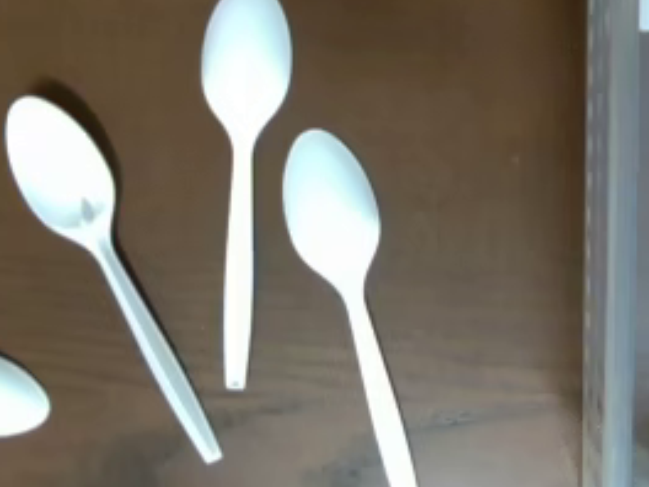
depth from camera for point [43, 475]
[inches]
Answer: Approximately 13.6 inches
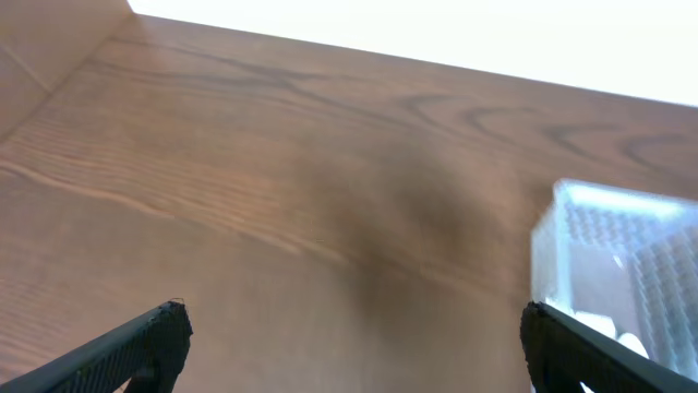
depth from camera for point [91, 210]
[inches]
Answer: Approximately 16.6 inches
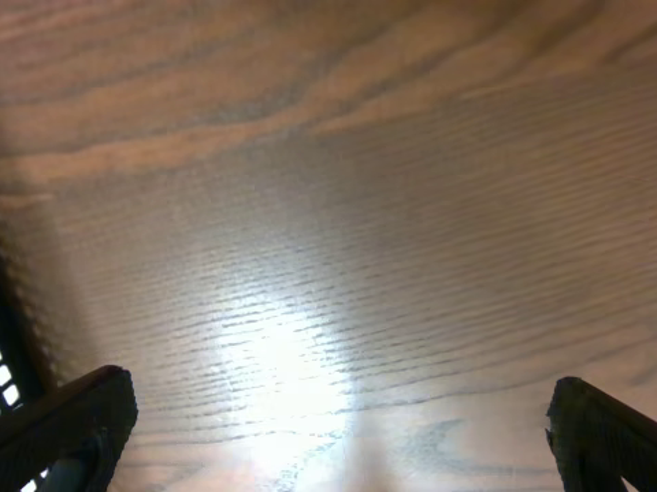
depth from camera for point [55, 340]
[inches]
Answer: Approximately 10.3 inches
